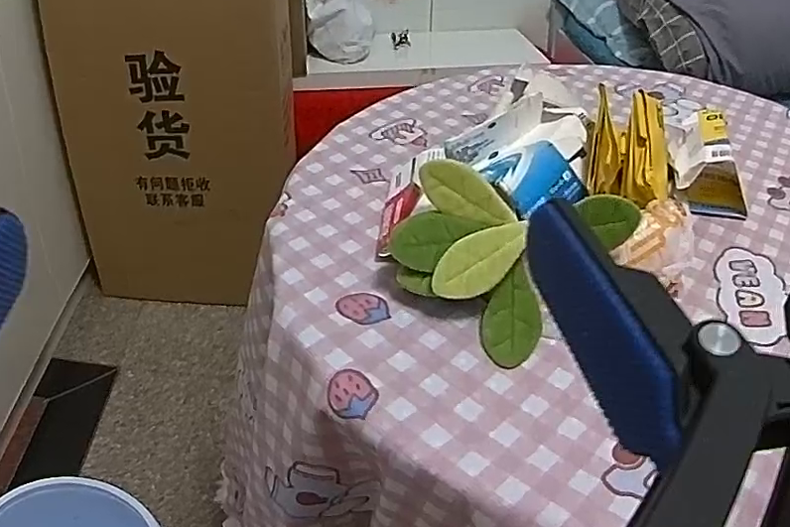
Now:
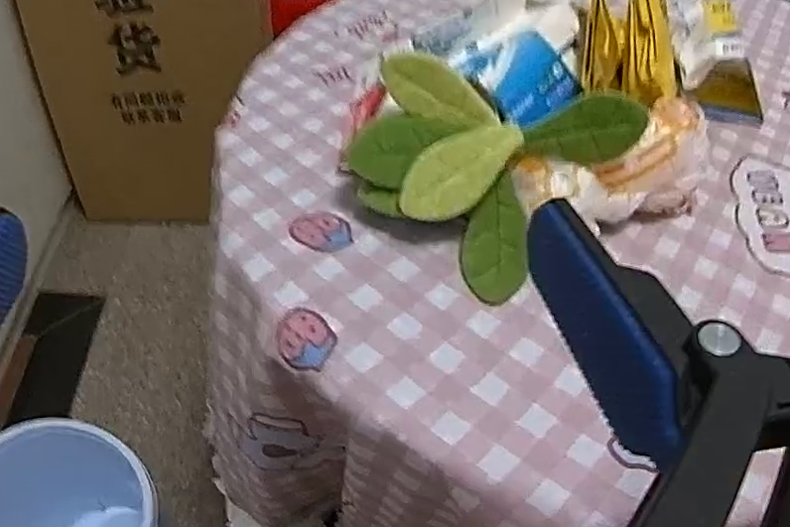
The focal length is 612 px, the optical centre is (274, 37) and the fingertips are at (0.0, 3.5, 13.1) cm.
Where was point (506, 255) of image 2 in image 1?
[519, 330]
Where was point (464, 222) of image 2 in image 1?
[484, 302]
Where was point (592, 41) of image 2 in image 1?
[597, 151]
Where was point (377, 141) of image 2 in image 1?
[413, 233]
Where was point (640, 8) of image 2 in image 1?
[639, 122]
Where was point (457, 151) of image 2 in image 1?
[481, 243]
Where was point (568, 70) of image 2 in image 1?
[576, 176]
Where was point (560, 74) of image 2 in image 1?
[569, 180]
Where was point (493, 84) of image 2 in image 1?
[512, 188]
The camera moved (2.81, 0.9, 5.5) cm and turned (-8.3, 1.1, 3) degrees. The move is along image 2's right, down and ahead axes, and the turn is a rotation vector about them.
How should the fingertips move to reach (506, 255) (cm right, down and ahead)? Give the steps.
Same point in image 1: (519, 330)
Lens distortion: too large to triangulate
Depth by eye ≈ 24.6 cm
Right of the camera ≈ 10.3 cm
Down from the camera ≈ 9.7 cm
Offset = (right, down, depth) − fingertips = (10.3, 9.7, 24.6) − (0.0, 3.5, 13.1) = (10.3, 6.2, 11.5) cm
Would closing now pinch that exact spot? no
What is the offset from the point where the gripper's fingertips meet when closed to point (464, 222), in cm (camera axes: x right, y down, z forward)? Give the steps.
Same point in image 1: (484, 302)
Lens distortion: too large to triangulate
Depth by eye ≈ 28.2 cm
Right of the camera ≈ 9.4 cm
Down from the camera ≈ 9.2 cm
Offset = (right, down, depth) − fingertips = (9.4, 9.2, 28.2) − (0.0, 3.5, 13.1) = (9.4, 5.7, 15.1) cm
Would closing now pinch that exact spot? no
